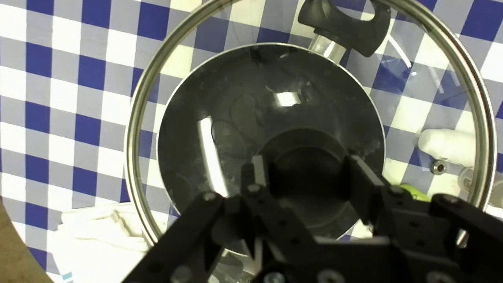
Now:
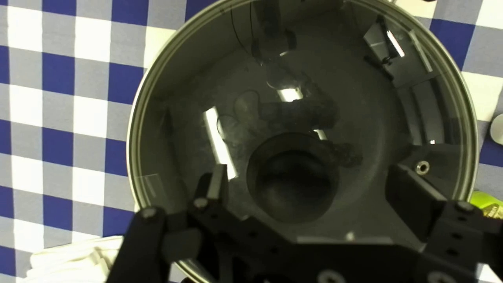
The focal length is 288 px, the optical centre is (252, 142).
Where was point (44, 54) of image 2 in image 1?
[81, 56]
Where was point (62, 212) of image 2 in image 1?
[88, 181]
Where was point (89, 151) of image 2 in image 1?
[113, 135]
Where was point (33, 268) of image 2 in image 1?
[64, 223]
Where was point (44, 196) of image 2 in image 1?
[75, 168]
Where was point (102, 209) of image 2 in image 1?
[121, 181]
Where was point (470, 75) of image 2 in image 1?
[408, 99]
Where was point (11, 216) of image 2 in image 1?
[47, 182]
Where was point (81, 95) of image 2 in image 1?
[109, 91]
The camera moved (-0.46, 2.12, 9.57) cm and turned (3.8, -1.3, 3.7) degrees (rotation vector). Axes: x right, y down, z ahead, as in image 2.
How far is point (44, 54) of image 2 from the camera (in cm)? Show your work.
Match in image 1: (81, 56)
Lens distortion: small
Without the rotation = (81, 56) rotated by (-3.8, 1.3, -3.7) degrees = (88, 88)
Shift in x = 88 - 44 = 44 px
Pixels from centre = 88 - 252 = -164 px
Depth = (focal length × move right - pixels from centre × move ahead) / shift = (288 × (-0.46) - (-164) × 9.57) / 44 = (-132.48 - (-1569.48)) / 44 = 1437 / 44 = 32.7 cm
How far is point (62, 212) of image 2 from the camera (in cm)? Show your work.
Match in image 1: (88, 181)
Lens distortion: small
Without the rotation = (88, 181) rotated by (-3.8, 1.3, -3.7) degrees = (98, 210)
Shift in x = 98 - 62 = 36 px
Pixels from centre = 98 - 252 = -154 px
Depth = (focal length × move right - pixels from centre × move ahead) / shift = (288 × (-0.46) - (-154) × 9.57) / 36 = (-132.48 - (-1473.78)) / 36 = 1341.3 / 36 = 37.3 cm
